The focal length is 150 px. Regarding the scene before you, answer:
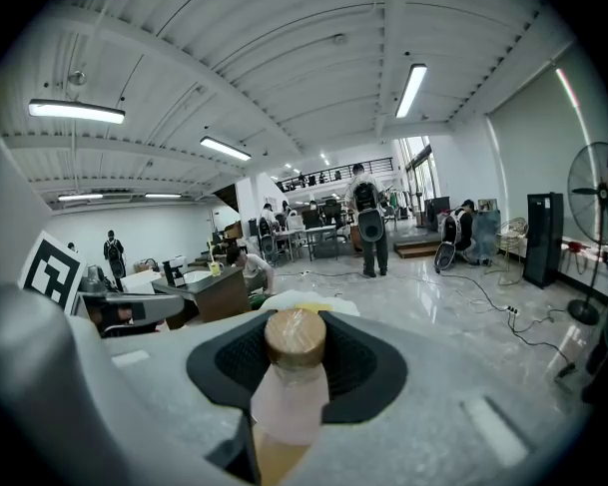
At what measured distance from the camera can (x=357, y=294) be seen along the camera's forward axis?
1823 mm

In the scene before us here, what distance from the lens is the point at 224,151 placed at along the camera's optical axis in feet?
7.359

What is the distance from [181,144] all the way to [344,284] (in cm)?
377.4

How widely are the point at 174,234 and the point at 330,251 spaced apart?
5.364 m

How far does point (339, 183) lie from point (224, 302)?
514.8 centimetres

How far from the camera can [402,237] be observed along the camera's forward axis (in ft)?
10.650

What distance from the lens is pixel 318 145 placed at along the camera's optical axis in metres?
3.263

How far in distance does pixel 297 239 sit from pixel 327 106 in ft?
10.773

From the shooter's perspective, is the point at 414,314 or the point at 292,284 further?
the point at 292,284

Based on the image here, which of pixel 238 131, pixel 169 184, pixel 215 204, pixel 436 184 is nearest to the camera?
pixel 238 131

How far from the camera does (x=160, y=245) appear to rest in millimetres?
3897

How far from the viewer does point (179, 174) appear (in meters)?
3.130

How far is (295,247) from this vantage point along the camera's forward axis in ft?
13.826

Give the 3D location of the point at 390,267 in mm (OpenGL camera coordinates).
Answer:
(1495, -437, -2392)

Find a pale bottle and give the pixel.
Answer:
[293,384]

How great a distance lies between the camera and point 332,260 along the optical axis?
3352 millimetres

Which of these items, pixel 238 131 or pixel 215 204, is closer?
pixel 238 131

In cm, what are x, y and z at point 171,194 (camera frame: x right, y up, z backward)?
(-420.6, 152.2, -368.1)
